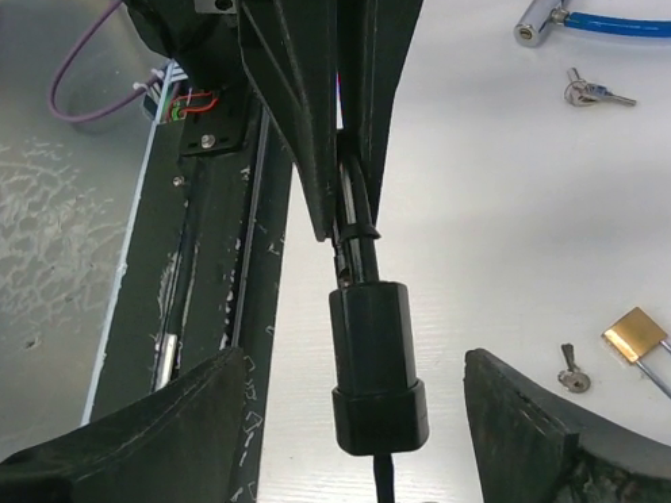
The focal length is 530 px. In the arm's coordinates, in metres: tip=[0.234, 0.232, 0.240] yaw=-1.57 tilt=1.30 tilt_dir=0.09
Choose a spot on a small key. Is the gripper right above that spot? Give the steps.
Small key: at (572, 377)
Going straight down, the gripper lands at: (354, 362)
Offset right in the picture ≈ 0.079 m
Offset up in the picture ≈ 0.049 m (as if seen from straight overhead; perspective puts the point's pixel below the landing spot)
Picture right, in the arm's axes = (cos(yaw), sin(yaw)) = (cos(-1.57), sin(-1.57)) = (0.001, -1.000)
Picture up, in the arm's axes = (-sin(yaw), cos(yaw)) = (1.000, 0.001)
Move = offset right × picture right + offset up × picture up = 0.079 × (0.001, -1.000) + 0.049 × (1.000, 0.001) = (0.049, -0.079) m
Goal = tip + move = (0.234, 0.232) + (0.049, -0.079) = (0.283, 0.153) m
Distance to move = √(0.049² + (-0.079)²) = 0.093 m
Lined up (within 0.02 m)? 0.093 ≥ 0.02, so no
